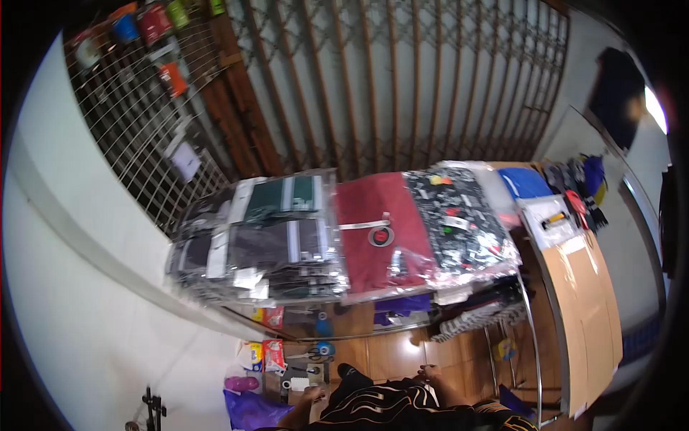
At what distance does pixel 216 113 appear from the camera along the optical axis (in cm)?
132.2

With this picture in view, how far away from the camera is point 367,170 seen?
190.6cm

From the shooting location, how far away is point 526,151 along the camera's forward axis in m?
1.600

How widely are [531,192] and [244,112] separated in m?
1.840

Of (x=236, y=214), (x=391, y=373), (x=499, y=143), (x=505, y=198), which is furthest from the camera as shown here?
(x=499, y=143)

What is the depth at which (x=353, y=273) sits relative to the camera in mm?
546

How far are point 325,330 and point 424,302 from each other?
82.6cm

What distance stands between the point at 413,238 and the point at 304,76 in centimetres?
126.3

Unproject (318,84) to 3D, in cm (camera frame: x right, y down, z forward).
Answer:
(-14.2, -90.0, 124.8)

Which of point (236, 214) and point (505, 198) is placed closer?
point (236, 214)

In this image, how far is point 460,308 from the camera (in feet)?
2.703

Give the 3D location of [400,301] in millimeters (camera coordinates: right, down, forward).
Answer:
(280, 374, 951)

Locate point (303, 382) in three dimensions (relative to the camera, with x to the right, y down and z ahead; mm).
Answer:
(-200, 869, 944)

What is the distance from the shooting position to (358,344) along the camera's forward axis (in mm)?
1354

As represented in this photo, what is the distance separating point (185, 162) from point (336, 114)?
3.628 feet

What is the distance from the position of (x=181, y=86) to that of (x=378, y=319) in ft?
4.744

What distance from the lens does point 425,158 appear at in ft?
5.725

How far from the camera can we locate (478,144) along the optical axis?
159.2 cm

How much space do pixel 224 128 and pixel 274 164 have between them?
545 millimetres

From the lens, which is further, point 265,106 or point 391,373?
point 265,106

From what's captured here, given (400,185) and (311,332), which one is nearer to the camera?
(400,185)

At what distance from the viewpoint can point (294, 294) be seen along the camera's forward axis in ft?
1.768

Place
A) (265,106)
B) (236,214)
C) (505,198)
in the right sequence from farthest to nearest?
1. (265,106)
2. (505,198)
3. (236,214)
